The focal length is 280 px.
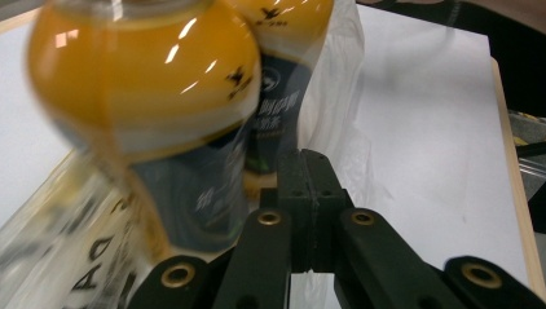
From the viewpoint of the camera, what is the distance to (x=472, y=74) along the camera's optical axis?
0.326 meters

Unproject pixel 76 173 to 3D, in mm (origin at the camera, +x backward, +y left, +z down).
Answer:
(-193, 136, 13)

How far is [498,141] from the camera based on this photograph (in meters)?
0.254

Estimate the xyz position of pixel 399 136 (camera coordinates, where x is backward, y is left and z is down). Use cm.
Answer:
(-24.5, -11.0, -1.6)

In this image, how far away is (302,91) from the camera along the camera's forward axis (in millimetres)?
138

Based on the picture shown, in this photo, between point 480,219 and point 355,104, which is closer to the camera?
point 480,219

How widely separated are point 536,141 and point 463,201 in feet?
5.093

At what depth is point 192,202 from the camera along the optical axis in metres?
0.094

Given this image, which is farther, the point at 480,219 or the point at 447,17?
the point at 447,17

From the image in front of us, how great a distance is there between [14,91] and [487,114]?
439mm

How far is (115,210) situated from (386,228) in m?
0.167

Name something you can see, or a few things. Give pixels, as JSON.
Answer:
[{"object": "clear plastic bag", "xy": [334, 97]}]

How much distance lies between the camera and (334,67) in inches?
11.85

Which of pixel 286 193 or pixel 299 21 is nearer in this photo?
pixel 286 193

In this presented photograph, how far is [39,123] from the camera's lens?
0.721ft

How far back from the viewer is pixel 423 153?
0.234m

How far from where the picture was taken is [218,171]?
3.51 inches

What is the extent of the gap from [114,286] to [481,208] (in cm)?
24.6
